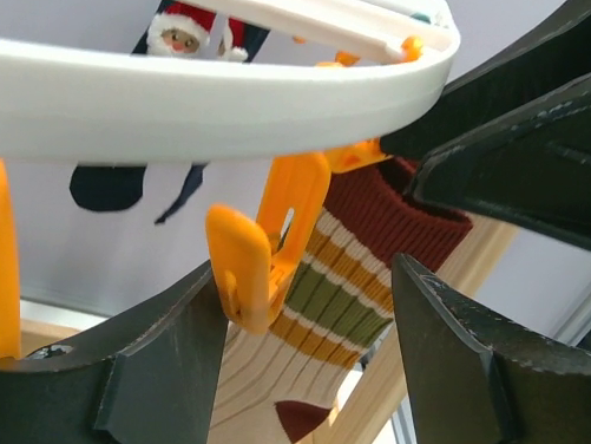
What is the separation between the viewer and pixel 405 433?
0.615 meters

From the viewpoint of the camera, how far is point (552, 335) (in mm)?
790

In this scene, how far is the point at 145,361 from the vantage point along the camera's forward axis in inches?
3.08

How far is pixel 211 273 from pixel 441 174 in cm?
6.6

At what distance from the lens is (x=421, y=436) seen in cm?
11.0

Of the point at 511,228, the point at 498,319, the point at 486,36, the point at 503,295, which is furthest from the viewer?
the point at 503,295

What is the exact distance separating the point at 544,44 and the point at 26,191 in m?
0.604

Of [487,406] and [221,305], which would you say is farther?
[221,305]

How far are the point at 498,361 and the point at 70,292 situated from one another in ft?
2.226

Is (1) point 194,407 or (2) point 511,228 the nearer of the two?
(1) point 194,407

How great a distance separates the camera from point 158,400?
0.278 feet

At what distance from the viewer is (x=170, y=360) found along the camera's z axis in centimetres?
9.1

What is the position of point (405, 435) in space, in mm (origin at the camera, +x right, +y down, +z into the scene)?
(146, 283, 613)

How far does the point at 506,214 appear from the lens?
0.398 feet

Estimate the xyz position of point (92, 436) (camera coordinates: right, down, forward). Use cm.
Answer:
(-2.7, 2.8, 6.2)

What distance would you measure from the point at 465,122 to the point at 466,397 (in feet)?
0.321

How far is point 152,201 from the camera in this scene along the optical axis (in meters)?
0.587

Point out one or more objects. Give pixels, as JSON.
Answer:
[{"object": "beige striped sock", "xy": [324, 299]}, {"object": "orange clip", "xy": [264, 235]}]
